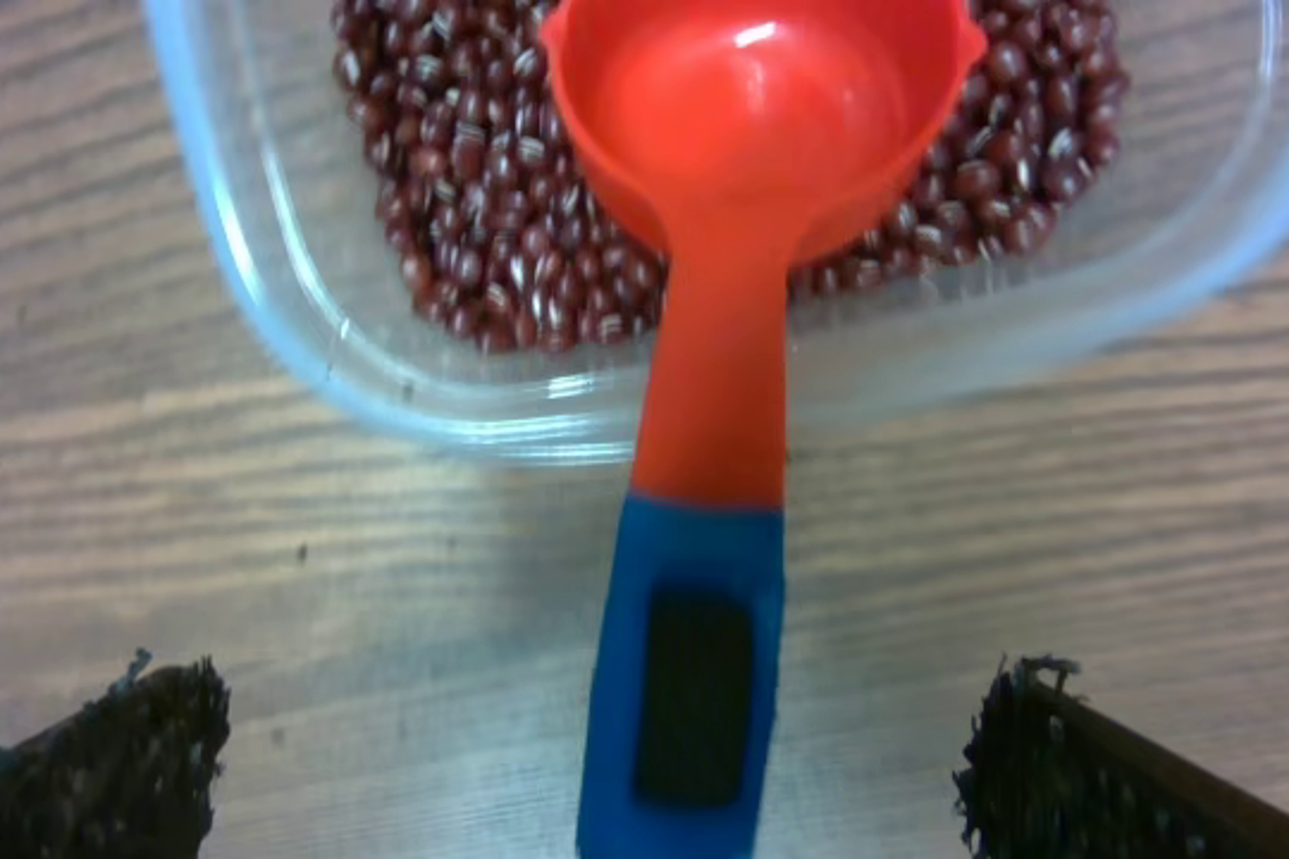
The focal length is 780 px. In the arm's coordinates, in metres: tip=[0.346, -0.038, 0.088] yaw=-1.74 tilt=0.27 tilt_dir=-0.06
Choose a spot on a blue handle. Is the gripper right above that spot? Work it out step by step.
Blue handle: pixel (674, 767)
Spot straight below the gripper: (605, 708)
Offset right in the image ≈ 0.008 m
Offset up in the image ≈ -0.007 m
Image right, in the arm's axes = (cos(yaw), sin(yaw)) = (cos(-1.74), sin(-1.74)) = (-0.168, -0.986)
Image up, in the arm's axes = (-sin(yaw), cos(yaw)) = (0.986, -0.168)
Move = offset right × image right + offset up × image up = 0.008 × (-0.168, -0.986) + (-0.007) × (0.986, -0.168) = (-0.008, -0.007) m
Target = tip + move = (0.346, -0.038) + (-0.008, -0.007) = (0.338, -0.045) m
Distance to move = √((-0.008)² + (-0.007)²) = 0.011 m
Lined up (within 0.02 m)? 0.011 < 0.02, so yes
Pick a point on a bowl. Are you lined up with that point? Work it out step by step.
Bowl: pixel (1252, 68)
Spot straight below the gripper: (605, 708)
Offset right in the image ≈ 0.136 m
Offset up in the image ≈ 0.100 m
Image right, in the arm's axes = (cos(yaw), sin(yaw)) = (cos(-1.74), sin(-1.74)) = (-0.168, -0.986)
Image up, in the arm's axes = (-sin(yaw), cos(yaw)) = (0.986, -0.168)
Move = offset right × image right + offset up × image up = 0.136 × (-0.168, -0.986) + 0.100 × (0.986, -0.168) = (0.076, -0.151) m
Target = tip + move = (0.346, -0.038) + (0.076, -0.151) = (0.422, -0.189) m
Distance to move = √(0.076² + (-0.151)²) = 0.169 m
Lined up (within 0.02 m)? 0.169 ≥ 0.02, so no
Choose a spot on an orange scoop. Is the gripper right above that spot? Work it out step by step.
Orange scoop: pixel (753, 108)
Spot straight below the gripper: (605, 708)
Offset right in the image ≈ 0.024 m
Offset up in the image ≈ 0.085 m
Image right, in the arm's axes = (cos(yaw), sin(yaw)) = (cos(-1.74), sin(-1.74)) = (-0.168, -0.986)
Image up, in the arm's axes = (-sin(yaw), cos(yaw)) = (0.986, -0.168)
Move = offset right × image right + offset up × image up = 0.024 × (-0.168, -0.986) + 0.085 × (0.986, -0.168) = (0.080, -0.038) m
Target = tip + move = (0.346, -0.038) + (0.080, -0.038) = (0.426, -0.076) m
Distance to move = √(0.080² + (-0.038)²) = 0.089 m
Lined up (within 0.02 m)? 0.089 ≥ 0.02, so no
